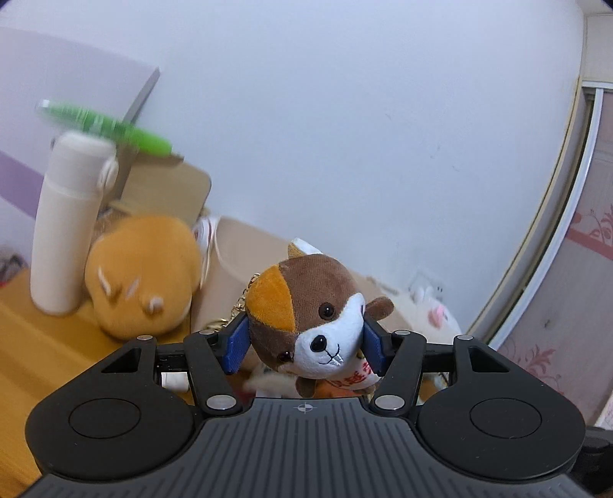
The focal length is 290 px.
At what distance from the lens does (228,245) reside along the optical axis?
43.2 centimetres

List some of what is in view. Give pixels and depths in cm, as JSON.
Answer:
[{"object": "cardboard box", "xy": [169, 188], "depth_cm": 49.8}, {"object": "white bottle", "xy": [65, 226], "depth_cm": 17.9}, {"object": "orange plush", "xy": [142, 276], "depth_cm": 22.5}]

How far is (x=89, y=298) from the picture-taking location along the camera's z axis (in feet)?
0.830

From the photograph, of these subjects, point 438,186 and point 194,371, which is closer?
point 194,371

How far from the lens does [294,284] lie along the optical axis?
126 mm

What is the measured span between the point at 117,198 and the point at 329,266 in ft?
1.806

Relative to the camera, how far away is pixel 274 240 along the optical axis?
1.502ft

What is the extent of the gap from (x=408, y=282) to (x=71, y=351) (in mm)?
753

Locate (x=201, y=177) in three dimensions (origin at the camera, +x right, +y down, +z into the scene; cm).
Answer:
(-19.5, -13.3, 49.6)

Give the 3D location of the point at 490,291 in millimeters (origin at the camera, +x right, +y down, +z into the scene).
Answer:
(646, 147, 841)

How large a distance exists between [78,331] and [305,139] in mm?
531

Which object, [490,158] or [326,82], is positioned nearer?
[326,82]

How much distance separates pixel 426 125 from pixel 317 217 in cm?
35.4

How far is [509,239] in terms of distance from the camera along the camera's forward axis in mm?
776

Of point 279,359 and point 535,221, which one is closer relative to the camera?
point 279,359

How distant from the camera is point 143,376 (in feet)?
0.215

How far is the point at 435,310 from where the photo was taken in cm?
46.9

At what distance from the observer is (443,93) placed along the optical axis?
1.895ft
